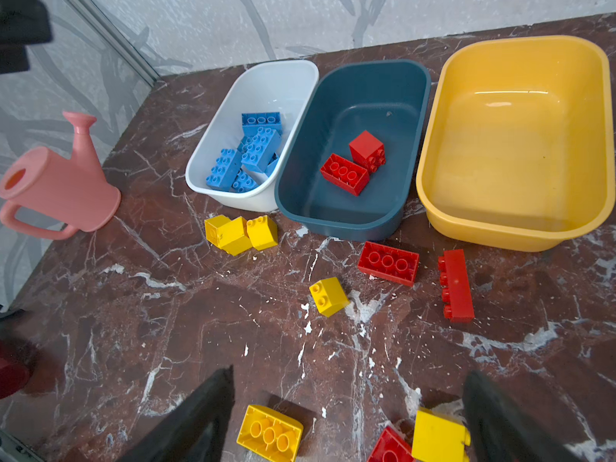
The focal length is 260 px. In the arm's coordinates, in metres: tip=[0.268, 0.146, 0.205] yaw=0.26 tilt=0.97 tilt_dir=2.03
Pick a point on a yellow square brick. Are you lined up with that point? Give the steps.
Yellow square brick: pixel (439, 436)
Going straight down, the gripper lands at: (400, 380)
Error right in the image ≈ 0.031 m
Error up in the image ≈ -0.037 m
Image right, in the arm's axes = (cos(yaw), sin(yaw)) = (cos(0.26), sin(0.26)) = (0.966, 0.257)
Image up, in the arm's axes = (-sin(yaw), cos(yaw)) = (-0.257, 0.966)
Move = error right × image right + error up × image up = 0.031 × (0.966, 0.257) + (-0.037) × (-0.257, 0.966) = (0.039, -0.028) m
New position = tip + move = (0.268, 0.146) + (0.039, -0.028) = (0.307, 0.118) m
Distance to move = √(0.039² + (-0.028)²) = 0.048 m
Lined up (within 0.02 m)? 0.048 ≥ 0.02, so no
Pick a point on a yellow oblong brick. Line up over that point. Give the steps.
Yellow oblong brick: pixel (268, 434)
Going straight down, the gripper lands at: (400, 380)
Error right in the image ≈ -0.131 m
Error up in the image ≈ -0.045 m
Image right, in the arm's axes = (cos(yaw), sin(yaw)) = (cos(0.26), sin(0.26)) = (0.966, 0.257)
Image up, in the arm's axes = (-sin(yaw), cos(yaw)) = (-0.257, 0.966)
Move = error right × image right + error up × image up = -0.131 × (0.966, 0.257) + (-0.045) × (-0.257, 0.966) = (-0.115, -0.077) m
New position = tip + move = (0.268, 0.146) + (-0.115, -0.077) = (0.153, 0.069) m
Distance to move = √((-0.115)² + (-0.077)²) = 0.138 m
Already lined up (within 0.02 m)? 0.138 ≥ 0.02, so no
